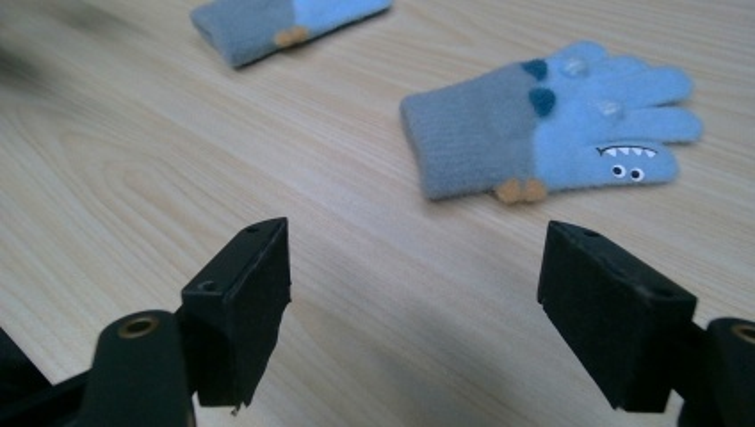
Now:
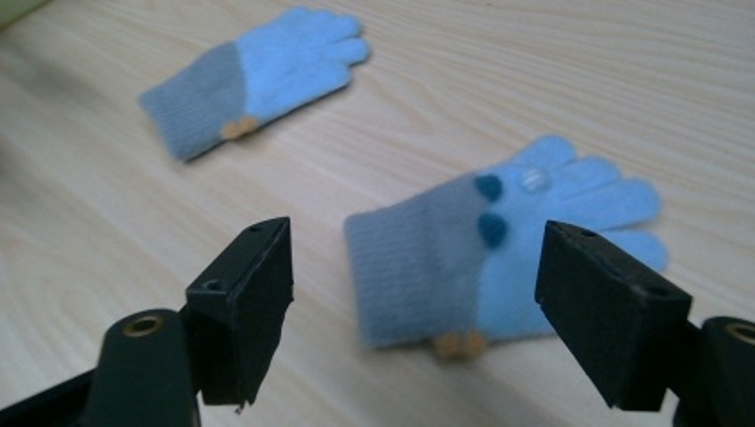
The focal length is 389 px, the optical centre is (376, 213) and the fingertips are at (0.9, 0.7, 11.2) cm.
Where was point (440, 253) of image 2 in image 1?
[494, 123]
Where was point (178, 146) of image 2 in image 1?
[234, 49]
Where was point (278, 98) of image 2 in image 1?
[326, 14]
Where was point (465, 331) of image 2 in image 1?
[525, 179]
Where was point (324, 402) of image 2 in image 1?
[389, 246]
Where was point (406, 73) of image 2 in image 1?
[443, 2]
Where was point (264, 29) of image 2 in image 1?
out of view
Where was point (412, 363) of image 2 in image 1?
[475, 216]
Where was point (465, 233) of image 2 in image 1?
[515, 106]
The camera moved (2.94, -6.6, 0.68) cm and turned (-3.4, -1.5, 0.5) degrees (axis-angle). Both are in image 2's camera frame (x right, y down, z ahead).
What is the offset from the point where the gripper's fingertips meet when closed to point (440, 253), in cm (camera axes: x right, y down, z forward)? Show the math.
Same point in image 1: (494, 123)
Lens distortion: small
Without the rotation = (494, 123) rotated by (3.4, 1.5, -0.5) degrees = (506, 96)
Parallax in y = 96 - 253 = -157 px
Pixels from centre = 96 - 213 = -117 px
Depth = (focal length * move down - pixels from centre * move ahead) / parallax = (389 * (-6.6) - (-117) * 0.68) / (-157) = (-2567.4 - (-79.56)) / (-157) = -2487.84 / (-157) = 15.8 cm
Right of the camera = (x - centre x) * depth / focal length = (440 - 376) * 15.8 / 389 = 2.6 cm
Down from the camera = (y - centre y) * depth / focal length = (253 - 213) * 15.8 / 389 = 1.6 cm
From the fingertips = (right, down, depth) - fingertips = (2.6, 1.6, 15.8) - (0.9, 0.7, 11.2) = (1.7, 0.9, 4.6) cm
Between the fingers? no
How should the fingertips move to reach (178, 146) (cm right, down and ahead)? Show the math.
Same point in image 1: (234, 49)
Lens distortion: small
Without the rotation = (234, 49) rotated by (3.4, 1.5, -0.5) degrees = (240, 24)
Parallax in y = 24 - 146 = -122 px
Pixels from centre = 24 - 213 = -189 px
Depth = (focal length * move down - pixels from centre * move ahead) / parallax = (389 * (-6.6) - (-189) * 0.68) / (-122) = (-2567.4 - (-128.52)) / (-122) = -2438.88 / (-122) = 20.0 cm
Right of the camera = (x - centre x) * depth / focal length = (178 - 376) * 20.0 / 389 = -10.2 cm
Down from the camera = (y - centre y) * depth / focal length = (146 - 213) * 20.0 / 389 = -3.4 cm
From the fingertips = (right, down, depth) - fingertips = (-10.2, -3.4, 20.0) - (0.9, 0.7, 11.2) = (-11.1, -4.1, 8.8) cm
Between the fingers? no
